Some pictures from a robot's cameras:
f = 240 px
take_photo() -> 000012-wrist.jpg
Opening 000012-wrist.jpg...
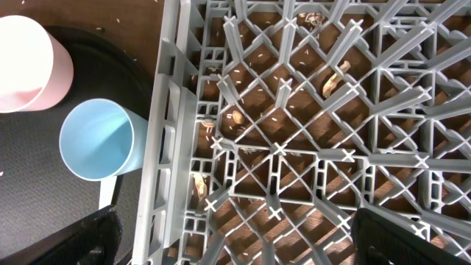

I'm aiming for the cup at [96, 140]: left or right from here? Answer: Left
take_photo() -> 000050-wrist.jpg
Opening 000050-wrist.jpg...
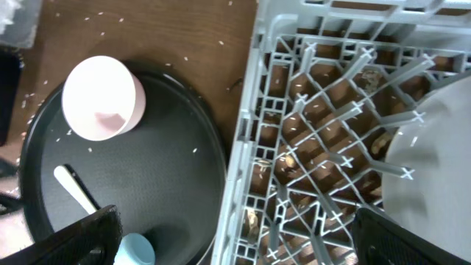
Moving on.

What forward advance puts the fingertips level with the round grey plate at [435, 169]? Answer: ~5.2 inches
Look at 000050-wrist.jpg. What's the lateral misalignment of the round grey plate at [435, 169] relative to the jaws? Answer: 8.0 inches to the right
